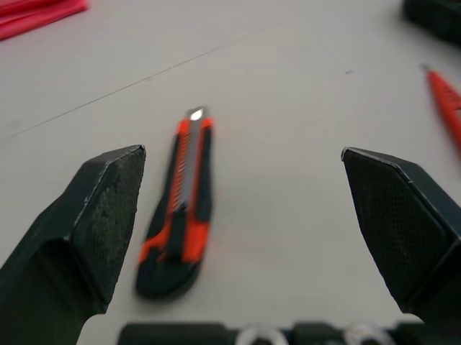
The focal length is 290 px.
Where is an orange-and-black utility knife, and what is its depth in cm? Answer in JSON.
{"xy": [181, 208], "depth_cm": 17.7}
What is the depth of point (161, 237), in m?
0.168
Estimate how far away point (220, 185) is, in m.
0.199
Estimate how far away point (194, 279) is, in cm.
15.8
